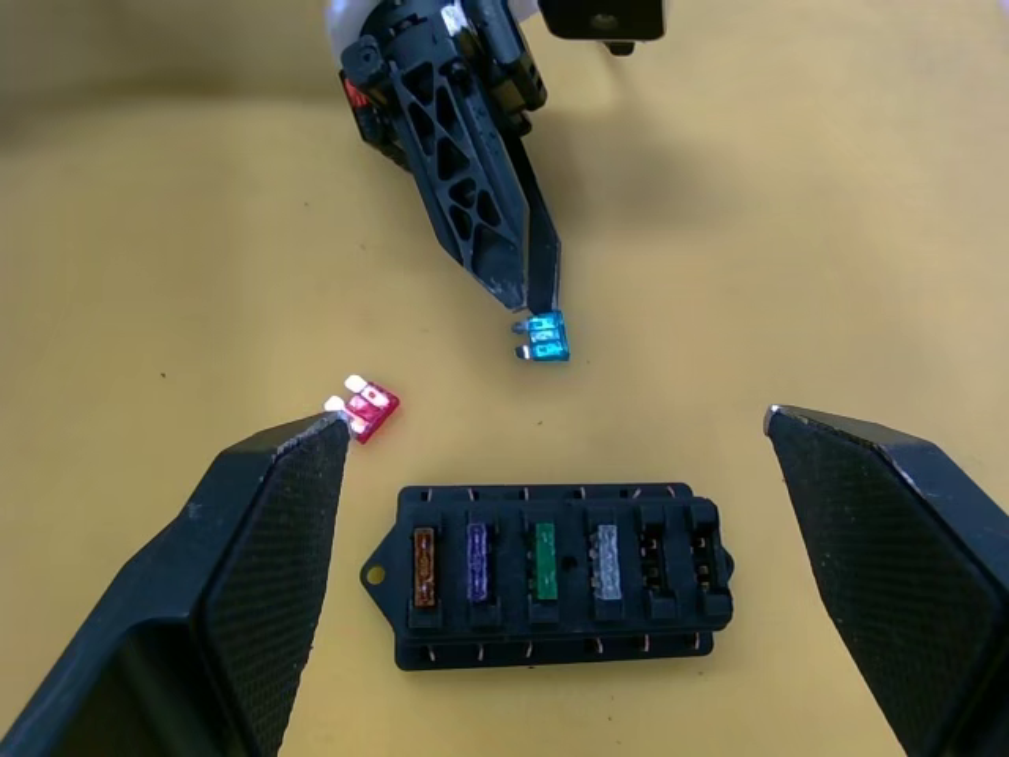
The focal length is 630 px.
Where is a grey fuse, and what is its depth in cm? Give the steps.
Pixel: (603, 559)
Edge pixels: (604, 526), (609, 600)
Span in pixels = sqrt((609 - 604)**2 + (600 - 526)**2) = 74 px
Actual span ~ 1.8 cm
Distance from the camera = focal length * actual span / span in pixels = 630 * 1.8 / 74 = 15.3 cm
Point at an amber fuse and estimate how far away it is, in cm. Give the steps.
Pixel: (423, 565)
Edge pixels: (424, 527), (424, 607)
Span in pixels = 607 - 527 = 80 px
Actual span ~ 1.9 cm
Distance from the camera = focal length * actual span / span in pixels = 630 * 1.9 / 80 = 15.0 cm
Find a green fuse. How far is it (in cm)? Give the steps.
Pixel: (544, 562)
Edge pixels: (546, 522), (546, 600)
Span in pixels = 600 - 522 = 78 px
Actual span ~ 1.9 cm
Distance from the camera = focal length * actual span / span in pixels = 630 * 1.9 / 78 = 15.3 cm
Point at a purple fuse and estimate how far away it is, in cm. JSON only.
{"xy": [476, 562], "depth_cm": 15.7}
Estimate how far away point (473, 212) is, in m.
0.187
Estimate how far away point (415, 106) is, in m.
0.188
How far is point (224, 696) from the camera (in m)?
0.062
